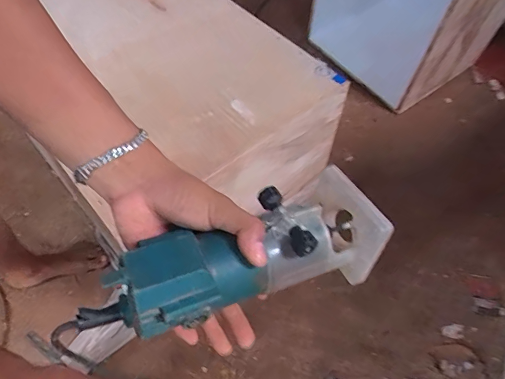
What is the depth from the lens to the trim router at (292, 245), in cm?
31.7
